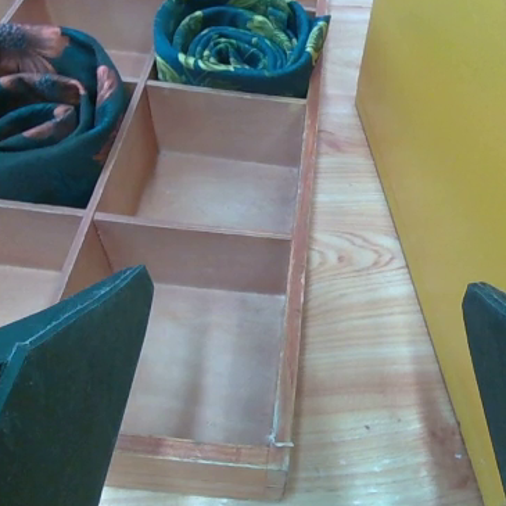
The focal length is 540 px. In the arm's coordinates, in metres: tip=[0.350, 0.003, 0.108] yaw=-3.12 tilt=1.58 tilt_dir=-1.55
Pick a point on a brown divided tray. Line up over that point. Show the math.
Brown divided tray: pixel (204, 193)
Going straight down, the gripper lands at: (297, 367)
Gap right in the picture ≈ -0.052 m
Gap up in the picture ≈ 0.114 m
Picture right, in the arm's axes = (cos(yaw), sin(yaw)) = (cos(-3.12), sin(-3.12)) = (-1.000, -0.022)
Picture up, in the arm's axes = (-sin(yaw), cos(yaw)) = (0.022, -1.000)
Move = gap right × picture right + gap up × picture up = -0.052 × (-1.000, -0.022) + 0.114 × (0.022, -1.000) = (0.055, -0.113) m
New position = tip + move = (0.350, 0.003) + (0.055, -0.113) = (0.405, -0.110) m
Length of the move = √(0.055² + (-0.113)²) = 0.126 m
Lined up to begin with (within 0.02 m)? 0.126 ≥ 0.02, so no
